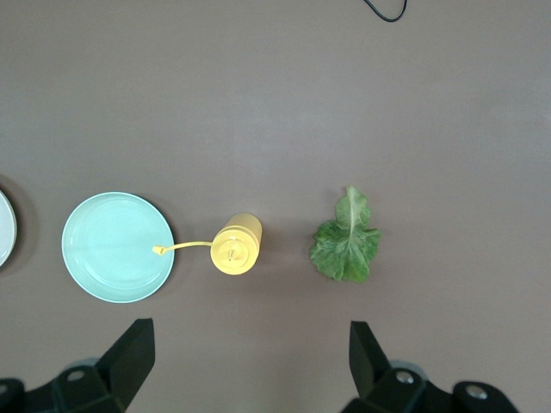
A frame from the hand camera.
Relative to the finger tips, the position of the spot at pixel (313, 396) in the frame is lower.
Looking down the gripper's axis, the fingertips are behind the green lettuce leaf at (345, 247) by 41.7 centimeters.
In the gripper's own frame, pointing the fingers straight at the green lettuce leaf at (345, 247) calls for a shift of 13.4 centimeters right and 5.9 centimeters down.
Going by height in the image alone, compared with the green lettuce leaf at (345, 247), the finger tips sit lower.
